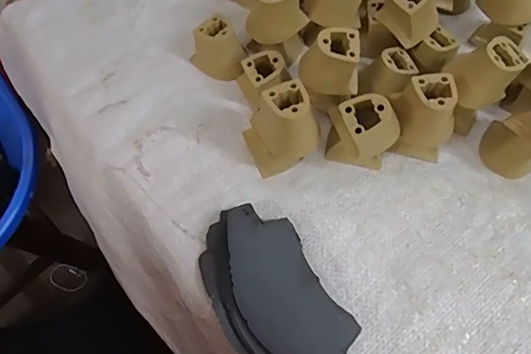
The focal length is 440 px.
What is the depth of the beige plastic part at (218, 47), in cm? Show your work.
Edges: (219, 15), (219, 80)
Real size ≈ 5.5 cm
Size in pixels = 80 − 15 = 65 px
Distance = focal length × real size / size in pixels = 440 × 5.5 / 65 = 37.2 cm
